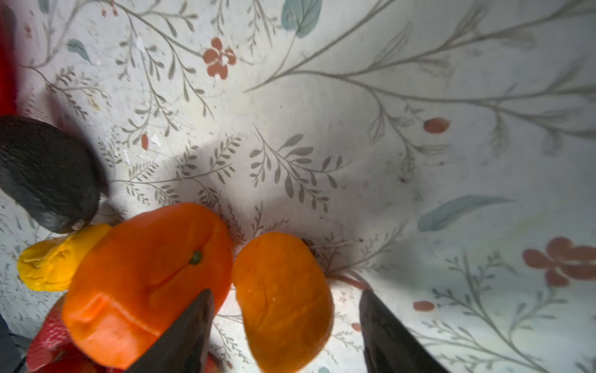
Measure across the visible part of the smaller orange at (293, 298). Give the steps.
True size ≈ 3.9 cm
Edges: (242, 312), (329, 289)
Apparent size = √((329 - 242)² + (312 - 289)²) = 90 px
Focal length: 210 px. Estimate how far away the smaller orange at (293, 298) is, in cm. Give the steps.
Distance = focal length × true size / apparent size = 210 × 3.9 / 90 = 9.1 cm
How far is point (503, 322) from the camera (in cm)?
8.8
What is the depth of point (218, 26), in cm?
10.3
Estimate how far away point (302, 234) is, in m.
0.115
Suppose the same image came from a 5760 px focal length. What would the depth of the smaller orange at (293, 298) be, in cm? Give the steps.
Distance = focal length × true size / apparent size = 5760 × 3.9 / 90 = 249.6 cm
